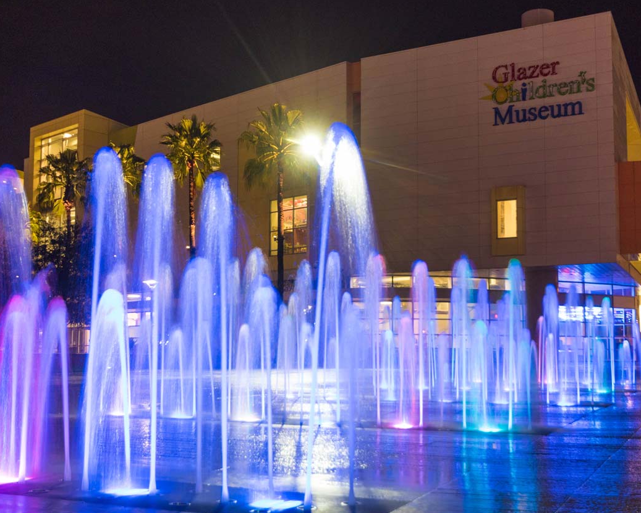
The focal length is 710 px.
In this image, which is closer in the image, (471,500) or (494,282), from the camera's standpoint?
(471,500)

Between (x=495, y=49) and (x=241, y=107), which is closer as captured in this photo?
(x=495, y=49)

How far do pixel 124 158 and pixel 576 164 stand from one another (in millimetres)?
27471

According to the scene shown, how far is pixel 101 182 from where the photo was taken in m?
9.91

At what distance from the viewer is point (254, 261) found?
158ft

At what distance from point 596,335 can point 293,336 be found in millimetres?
26494

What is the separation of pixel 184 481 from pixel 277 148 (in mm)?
34090

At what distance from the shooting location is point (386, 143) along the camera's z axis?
47029 millimetres

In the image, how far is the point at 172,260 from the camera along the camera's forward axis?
184 ft

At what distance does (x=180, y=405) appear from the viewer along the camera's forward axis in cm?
1752

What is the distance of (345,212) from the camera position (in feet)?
94.5

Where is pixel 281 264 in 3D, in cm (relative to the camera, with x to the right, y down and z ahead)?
(-218, 47, 3982)

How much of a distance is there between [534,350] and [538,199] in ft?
28.9

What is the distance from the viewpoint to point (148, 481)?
814 cm

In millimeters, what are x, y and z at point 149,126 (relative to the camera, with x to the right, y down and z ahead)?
(-14741, -11239, 61454)

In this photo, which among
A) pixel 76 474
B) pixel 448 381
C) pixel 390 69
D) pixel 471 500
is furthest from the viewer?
pixel 390 69

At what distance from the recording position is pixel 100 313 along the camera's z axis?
9.25 m

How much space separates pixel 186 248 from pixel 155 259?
54101 millimetres

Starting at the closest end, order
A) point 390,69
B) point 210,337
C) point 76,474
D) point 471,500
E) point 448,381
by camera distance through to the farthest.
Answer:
point 471,500
point 76,474
point 448,381
point 210,337
point 390,69

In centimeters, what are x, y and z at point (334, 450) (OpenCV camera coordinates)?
(20, 292, 1070)

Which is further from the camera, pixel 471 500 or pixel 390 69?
pixel 390 69

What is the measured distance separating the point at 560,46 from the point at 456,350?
1861 centimetres

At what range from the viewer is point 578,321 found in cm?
5085
